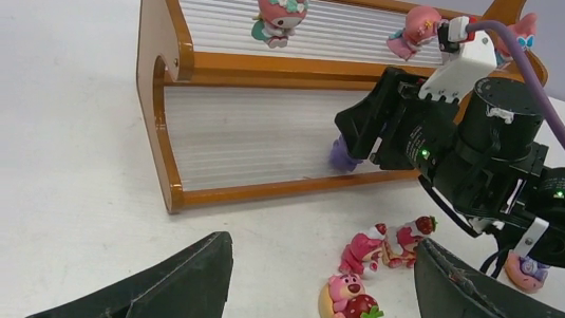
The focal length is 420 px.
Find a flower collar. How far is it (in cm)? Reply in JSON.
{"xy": [287, 2], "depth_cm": 33.9}
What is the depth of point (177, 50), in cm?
30.6
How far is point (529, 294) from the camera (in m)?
0.563
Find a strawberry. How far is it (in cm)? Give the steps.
Pixel: (362, 313)
Endpoints: (345, 317), (379, 310)
Size in pixels = √((379 − 345)² + (317 − 310)²) = 35 px
Physical size ≈ 3.3 cm
Distance = focal length × physical size ÷ size in pixels = 420 × 3.3 ÷ 35 = 39.6 cm
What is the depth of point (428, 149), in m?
0.372
